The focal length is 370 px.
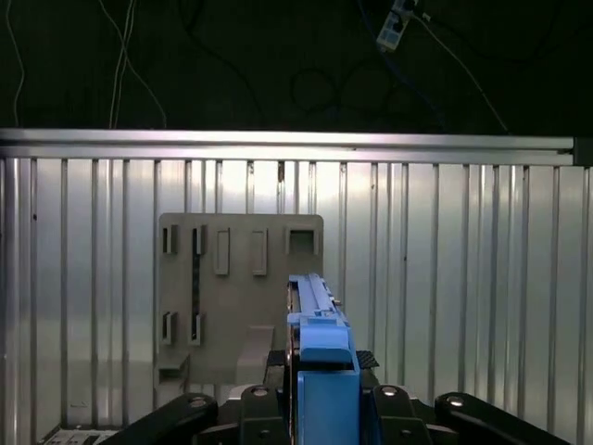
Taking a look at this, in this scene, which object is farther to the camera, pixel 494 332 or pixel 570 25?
pixel 570 25

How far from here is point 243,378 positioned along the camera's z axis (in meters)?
0.327

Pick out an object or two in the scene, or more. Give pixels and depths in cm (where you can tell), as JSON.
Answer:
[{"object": "grey fixture plate", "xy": [231, 287], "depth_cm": 46.5}, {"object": "disk", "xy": [313, 306]}]

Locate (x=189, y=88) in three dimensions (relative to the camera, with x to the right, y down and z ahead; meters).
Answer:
(-0.371, -0.490, 1.298)

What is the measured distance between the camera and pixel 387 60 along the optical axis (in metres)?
1.299

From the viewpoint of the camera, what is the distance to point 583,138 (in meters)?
0.472

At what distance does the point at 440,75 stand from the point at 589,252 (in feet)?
3.317

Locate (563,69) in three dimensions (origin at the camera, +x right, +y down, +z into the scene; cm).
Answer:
(97.2, -56.5, 131.1)

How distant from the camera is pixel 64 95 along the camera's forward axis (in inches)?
51.27

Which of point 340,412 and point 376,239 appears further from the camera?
point 376,239

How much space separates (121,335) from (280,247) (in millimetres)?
236

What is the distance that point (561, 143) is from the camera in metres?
0.474

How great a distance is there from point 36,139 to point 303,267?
0.382m

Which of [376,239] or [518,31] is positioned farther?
[518,31]

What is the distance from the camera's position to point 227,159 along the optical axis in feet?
1.554

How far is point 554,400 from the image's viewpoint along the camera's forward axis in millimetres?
479

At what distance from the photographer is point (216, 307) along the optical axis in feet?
1.528

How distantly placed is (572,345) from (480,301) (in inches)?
5.33
